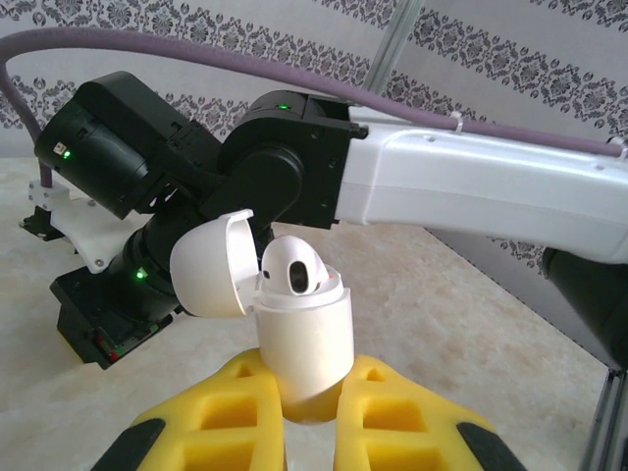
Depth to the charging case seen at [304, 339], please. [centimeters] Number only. 7.4
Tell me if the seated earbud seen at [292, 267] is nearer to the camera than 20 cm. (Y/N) Y
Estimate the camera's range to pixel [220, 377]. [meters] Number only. 0.075
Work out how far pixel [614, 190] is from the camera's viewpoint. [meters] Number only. 0.201
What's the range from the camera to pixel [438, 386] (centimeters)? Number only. 45.3
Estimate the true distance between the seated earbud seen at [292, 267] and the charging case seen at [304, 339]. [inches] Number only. 0.5
